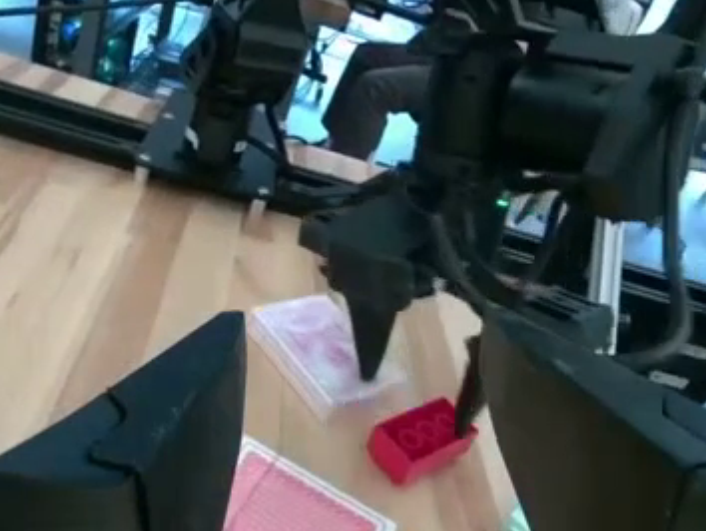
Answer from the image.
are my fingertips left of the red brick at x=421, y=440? yes
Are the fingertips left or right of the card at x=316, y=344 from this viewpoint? right
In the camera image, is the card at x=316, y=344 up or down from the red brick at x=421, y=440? up
